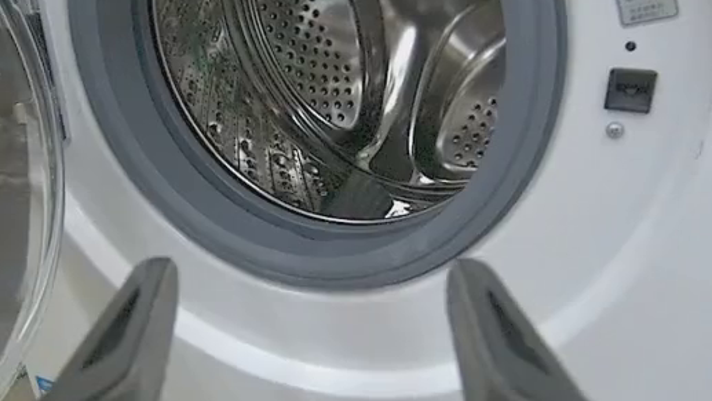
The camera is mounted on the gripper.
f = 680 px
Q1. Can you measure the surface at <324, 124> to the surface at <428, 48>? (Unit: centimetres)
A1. 15.8 centimeters

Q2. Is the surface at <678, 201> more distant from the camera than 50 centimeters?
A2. No

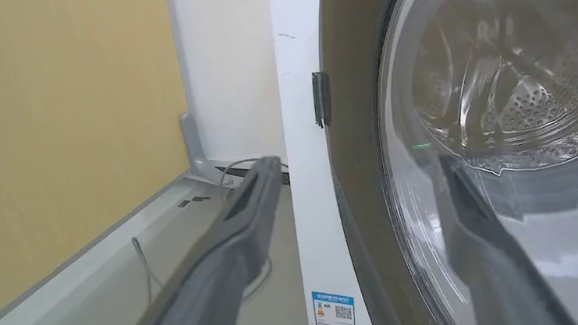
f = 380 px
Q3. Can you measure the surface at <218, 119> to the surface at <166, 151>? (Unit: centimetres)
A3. 17.3 centimeters

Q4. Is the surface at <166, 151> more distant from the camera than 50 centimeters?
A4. Yes

